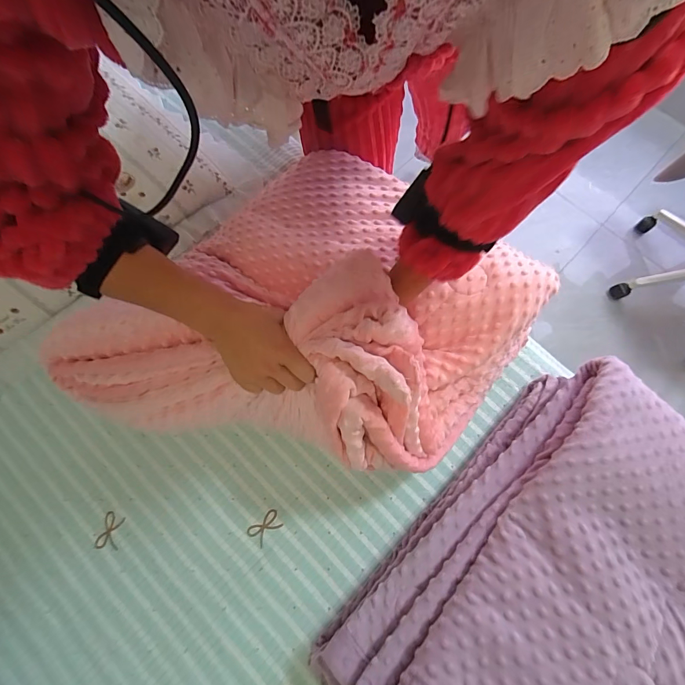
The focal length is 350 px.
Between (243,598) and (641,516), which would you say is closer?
(641,516)

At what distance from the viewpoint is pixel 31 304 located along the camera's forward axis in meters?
0.67

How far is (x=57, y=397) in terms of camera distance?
651mm

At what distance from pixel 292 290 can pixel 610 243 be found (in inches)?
61.69

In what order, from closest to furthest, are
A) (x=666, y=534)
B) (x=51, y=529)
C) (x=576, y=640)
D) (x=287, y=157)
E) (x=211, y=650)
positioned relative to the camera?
(x=576, y=640)
(x=666, y=534)
(x=211, y=650)
(x=51, y=529)
(x=287, y=157)

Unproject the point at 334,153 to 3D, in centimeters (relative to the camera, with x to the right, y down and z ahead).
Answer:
(-1.4, -33.3, 61.6)

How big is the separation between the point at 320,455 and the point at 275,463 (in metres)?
0.08

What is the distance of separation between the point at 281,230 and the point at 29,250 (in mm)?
332

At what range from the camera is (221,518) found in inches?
23.99

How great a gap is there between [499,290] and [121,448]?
68.7 cm

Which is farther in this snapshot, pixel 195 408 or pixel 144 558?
pixel 144 558

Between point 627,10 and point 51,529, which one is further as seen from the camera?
point 51,529

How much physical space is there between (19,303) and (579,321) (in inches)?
65.92

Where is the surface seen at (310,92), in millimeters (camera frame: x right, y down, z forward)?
(-27, -209, 292)

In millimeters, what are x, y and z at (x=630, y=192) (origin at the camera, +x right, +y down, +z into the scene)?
(1265, -657, 1531)

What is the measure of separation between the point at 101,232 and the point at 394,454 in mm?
382

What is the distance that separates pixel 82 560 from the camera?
0.58 metres

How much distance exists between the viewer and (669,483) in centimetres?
44.8

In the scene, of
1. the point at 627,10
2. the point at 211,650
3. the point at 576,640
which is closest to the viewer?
the point at 627,10

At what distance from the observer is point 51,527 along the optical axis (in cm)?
60.6

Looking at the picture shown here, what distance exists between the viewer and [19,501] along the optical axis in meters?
0.62

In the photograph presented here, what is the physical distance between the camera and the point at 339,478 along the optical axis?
0.63m

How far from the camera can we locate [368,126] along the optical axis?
0.61 meters
